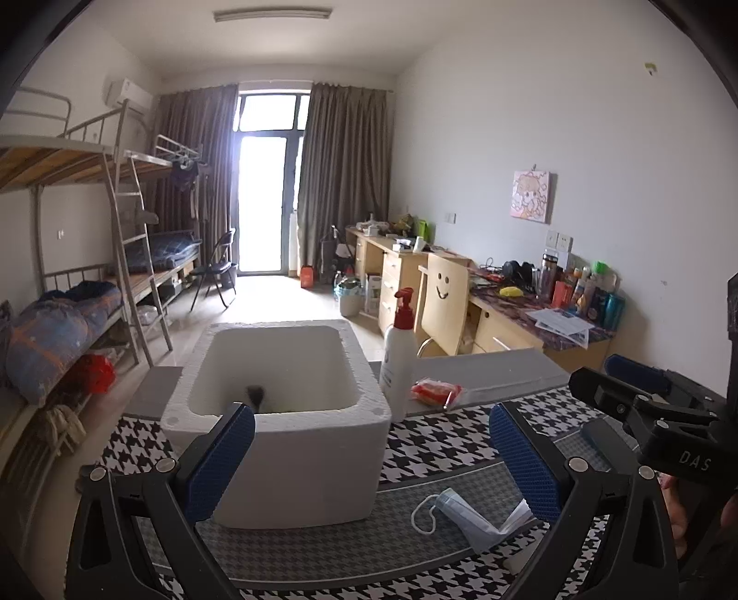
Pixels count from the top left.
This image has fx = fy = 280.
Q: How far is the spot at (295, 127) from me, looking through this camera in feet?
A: approx. 10.1 feet
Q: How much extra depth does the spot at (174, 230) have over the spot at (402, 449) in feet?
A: approx. 8.5 feet
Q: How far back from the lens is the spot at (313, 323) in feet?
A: approx. 1.1 feet
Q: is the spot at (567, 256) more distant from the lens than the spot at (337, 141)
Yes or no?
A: no
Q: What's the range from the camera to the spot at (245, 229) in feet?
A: approx. 11.3 feet
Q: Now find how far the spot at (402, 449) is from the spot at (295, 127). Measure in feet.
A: approx. 13.2 feet
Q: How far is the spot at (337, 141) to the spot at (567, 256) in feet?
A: approx. 10.5 feet
